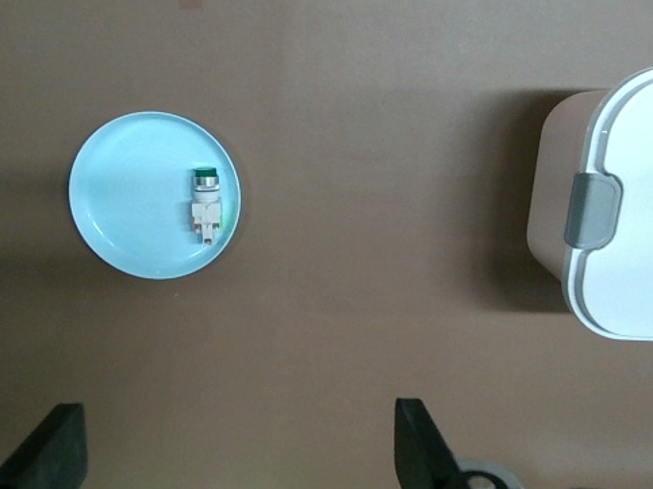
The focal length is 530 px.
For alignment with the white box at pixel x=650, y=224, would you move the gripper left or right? right
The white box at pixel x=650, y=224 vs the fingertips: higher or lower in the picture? higher
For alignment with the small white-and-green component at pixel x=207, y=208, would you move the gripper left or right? left
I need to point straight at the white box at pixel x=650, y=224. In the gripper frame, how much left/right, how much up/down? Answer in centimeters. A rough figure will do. 33 centimeters right, then 3 centimeters up
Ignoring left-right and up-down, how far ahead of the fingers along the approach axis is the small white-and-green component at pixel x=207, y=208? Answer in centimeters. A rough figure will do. roughly 39 centimeters
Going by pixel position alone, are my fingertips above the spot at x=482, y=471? yes
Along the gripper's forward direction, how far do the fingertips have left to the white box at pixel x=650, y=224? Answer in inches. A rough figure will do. roughly 11 inches
